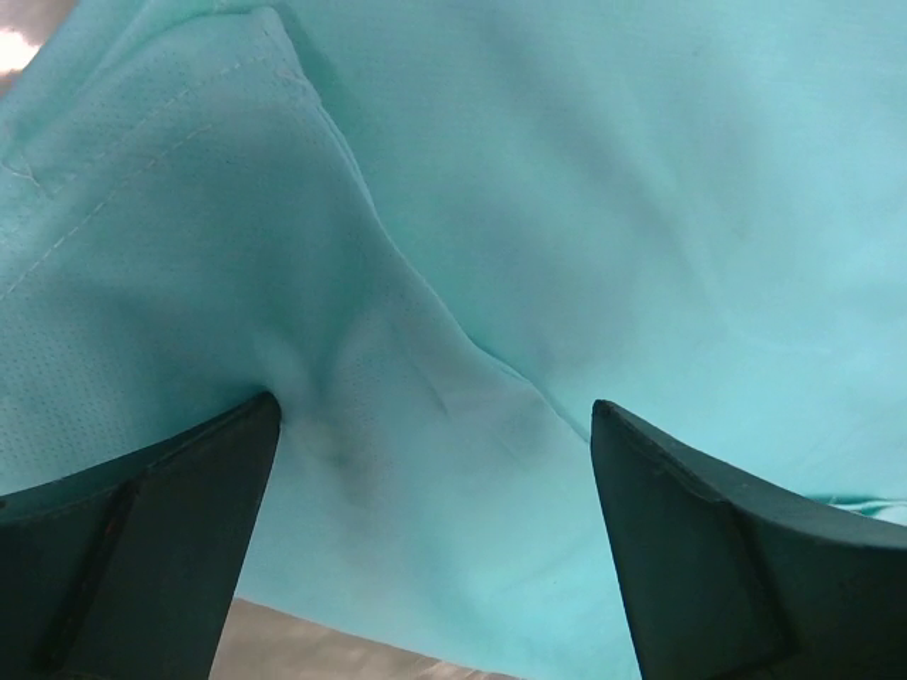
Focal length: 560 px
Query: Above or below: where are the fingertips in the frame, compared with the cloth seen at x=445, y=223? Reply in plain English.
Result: In the frame, the fingertips are below the cloth seen at x=445, y=223.
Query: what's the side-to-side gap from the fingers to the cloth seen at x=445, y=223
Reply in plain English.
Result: The lateral shift required before the jaws line up with the cloth is 0.004 m right.
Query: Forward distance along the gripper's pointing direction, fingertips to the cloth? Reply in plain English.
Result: Depth-wise, along the approach, the cloth lies in front of the fingers by 0.030 m.
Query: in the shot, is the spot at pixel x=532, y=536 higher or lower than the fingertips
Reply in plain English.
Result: The spot at pixel x=532, y=536 is lower in the shot.
